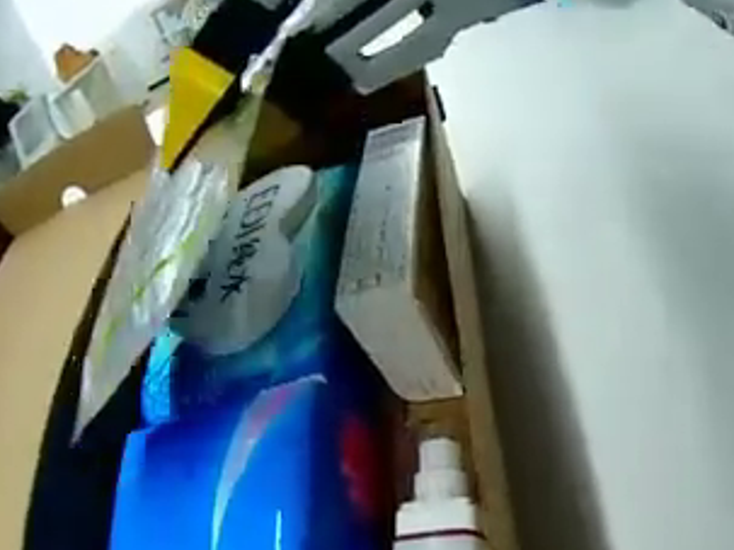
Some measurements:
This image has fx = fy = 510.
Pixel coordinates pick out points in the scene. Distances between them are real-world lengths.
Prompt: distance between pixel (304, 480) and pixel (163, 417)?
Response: approximately 8.4 centimetres

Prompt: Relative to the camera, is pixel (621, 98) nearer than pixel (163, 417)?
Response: no

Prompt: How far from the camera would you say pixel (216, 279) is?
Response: approximately 21.6 centimetres

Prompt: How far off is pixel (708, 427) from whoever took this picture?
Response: approximately 15.2 centimetres

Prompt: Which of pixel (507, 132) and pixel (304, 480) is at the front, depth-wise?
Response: pixel (304, 480)

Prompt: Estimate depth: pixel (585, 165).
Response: approximately 28.4 centimetres

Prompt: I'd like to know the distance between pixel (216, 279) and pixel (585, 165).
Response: approximately 21.4 centimetres

